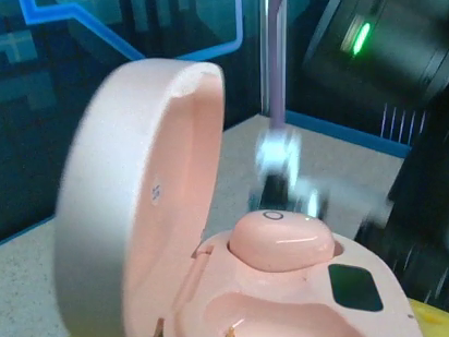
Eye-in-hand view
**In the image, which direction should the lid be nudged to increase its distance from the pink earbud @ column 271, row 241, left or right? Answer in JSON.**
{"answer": "left"}

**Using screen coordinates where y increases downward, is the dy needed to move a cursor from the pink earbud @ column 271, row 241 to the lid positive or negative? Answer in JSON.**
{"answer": "negative"}

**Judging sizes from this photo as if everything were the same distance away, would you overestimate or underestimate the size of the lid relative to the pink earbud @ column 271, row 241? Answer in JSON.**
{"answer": "overestimate"}

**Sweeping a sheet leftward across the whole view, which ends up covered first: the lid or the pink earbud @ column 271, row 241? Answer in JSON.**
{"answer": "the pink earbud"}

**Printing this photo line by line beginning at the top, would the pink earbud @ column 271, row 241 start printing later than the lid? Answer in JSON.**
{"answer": "yes"}

